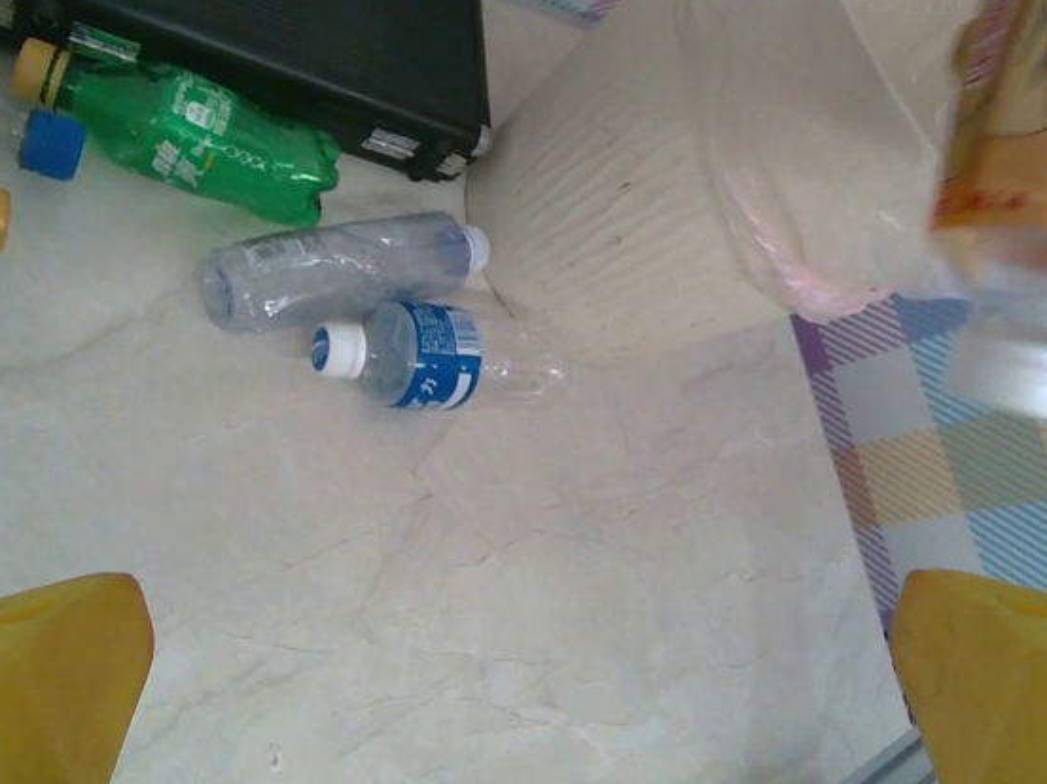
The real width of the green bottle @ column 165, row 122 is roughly 59 mm.
